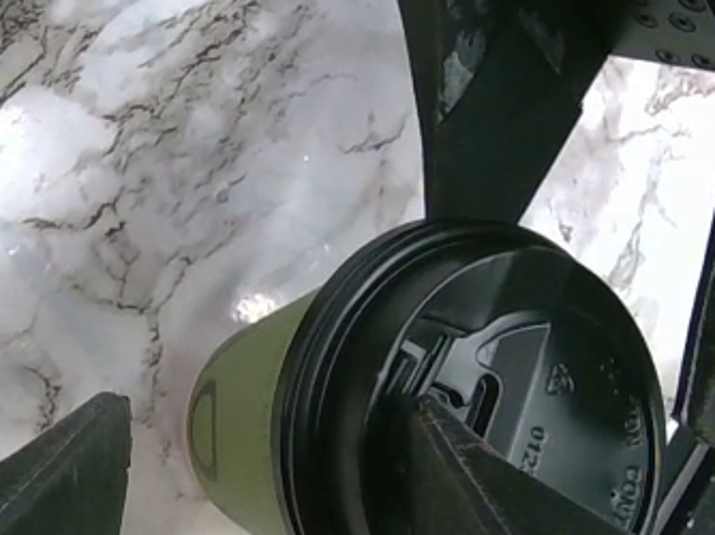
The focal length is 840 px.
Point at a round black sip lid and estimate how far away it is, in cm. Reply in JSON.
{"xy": [461, 311], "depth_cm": 15.2}
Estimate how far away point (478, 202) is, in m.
0.209
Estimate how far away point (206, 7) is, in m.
0.267
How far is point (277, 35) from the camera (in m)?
0.281
